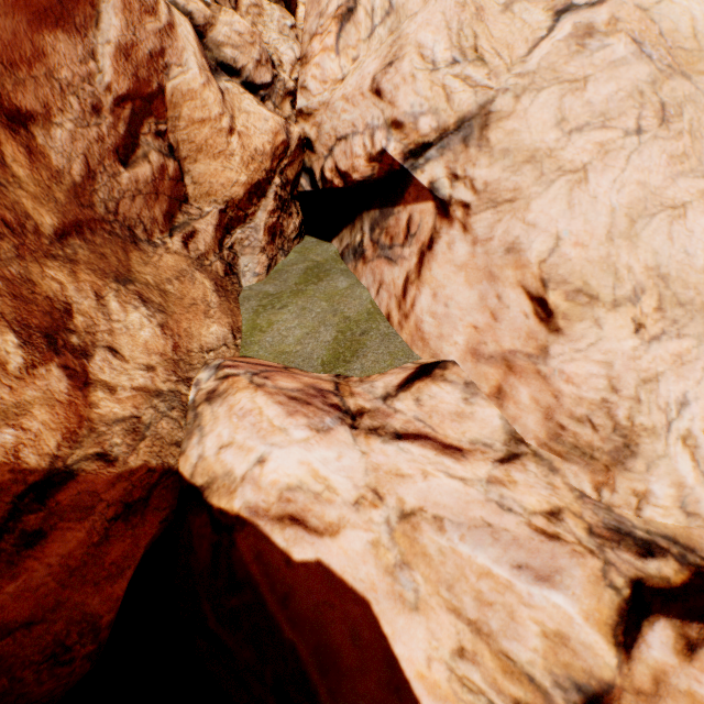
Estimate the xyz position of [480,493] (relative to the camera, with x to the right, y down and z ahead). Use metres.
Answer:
(2.67, 2.95, 7.34)

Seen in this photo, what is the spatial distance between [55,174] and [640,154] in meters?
12.1

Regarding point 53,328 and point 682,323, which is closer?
point 53,328

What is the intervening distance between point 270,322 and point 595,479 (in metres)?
9.82

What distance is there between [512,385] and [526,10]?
1004 centimetres

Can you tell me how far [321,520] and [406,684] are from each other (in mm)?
2755

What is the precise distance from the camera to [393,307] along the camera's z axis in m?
11.7

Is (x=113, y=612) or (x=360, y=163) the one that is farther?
(x=360, y=163)

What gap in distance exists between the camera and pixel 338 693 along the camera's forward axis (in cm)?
522

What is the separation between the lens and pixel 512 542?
21.4 feet

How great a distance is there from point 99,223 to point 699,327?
41.2 ft

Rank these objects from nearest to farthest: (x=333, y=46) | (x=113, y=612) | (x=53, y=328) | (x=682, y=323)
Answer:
(x=113, y=612) < (x=53, y=328) < (x=682, y=323) < (x=333, y=46)

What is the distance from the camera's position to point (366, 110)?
10.7 metres

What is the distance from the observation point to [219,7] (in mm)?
9625

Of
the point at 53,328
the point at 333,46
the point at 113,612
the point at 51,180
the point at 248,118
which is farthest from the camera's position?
the point at 333,46

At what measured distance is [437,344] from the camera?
1012 centimetres

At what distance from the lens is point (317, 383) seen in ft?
30.1

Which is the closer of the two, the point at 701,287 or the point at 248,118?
the point at 701,287

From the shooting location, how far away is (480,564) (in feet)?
21.4

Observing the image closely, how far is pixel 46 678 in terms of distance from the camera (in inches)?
159

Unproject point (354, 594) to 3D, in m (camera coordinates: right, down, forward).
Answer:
(0.05, 4.16, 6.04)

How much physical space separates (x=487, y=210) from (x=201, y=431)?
858 cm

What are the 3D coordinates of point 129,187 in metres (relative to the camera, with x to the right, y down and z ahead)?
(-5.12, -3.78, 8.09)
